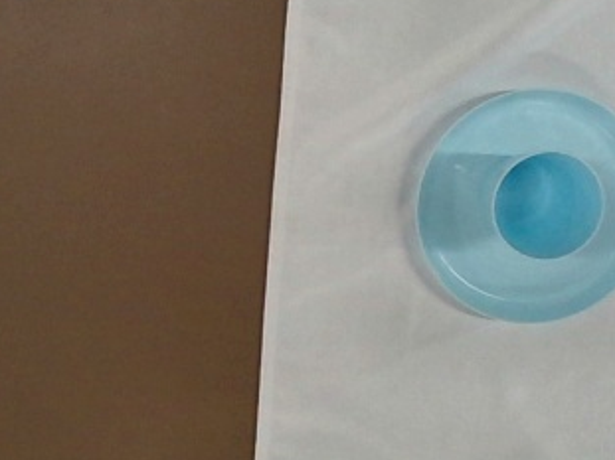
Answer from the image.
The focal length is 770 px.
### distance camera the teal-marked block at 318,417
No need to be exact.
Teal-marked block not found.

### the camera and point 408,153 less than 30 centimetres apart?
Nope.

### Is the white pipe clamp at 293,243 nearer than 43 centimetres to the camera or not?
Can't see any white pipe clamp.

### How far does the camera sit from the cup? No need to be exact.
About 60 centimetres.

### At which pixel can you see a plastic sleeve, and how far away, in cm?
Not in this picture.

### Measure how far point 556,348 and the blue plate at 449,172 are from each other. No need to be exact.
About 17 centimetres.

